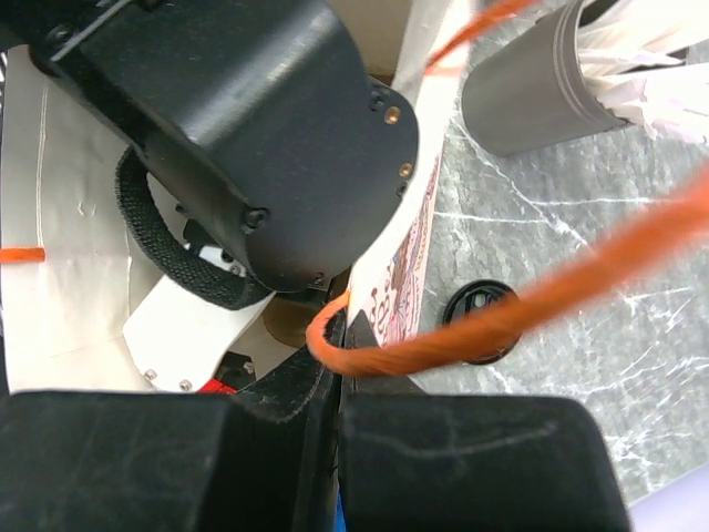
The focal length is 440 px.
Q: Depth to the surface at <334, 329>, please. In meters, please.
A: 0.12 meters
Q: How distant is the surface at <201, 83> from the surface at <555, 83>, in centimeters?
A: 32 centimeters
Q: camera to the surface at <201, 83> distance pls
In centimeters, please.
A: 7 centimeters
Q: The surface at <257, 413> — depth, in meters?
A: 0.04 meters
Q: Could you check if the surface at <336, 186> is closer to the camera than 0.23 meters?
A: yes
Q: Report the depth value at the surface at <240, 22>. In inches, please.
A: 3 inches
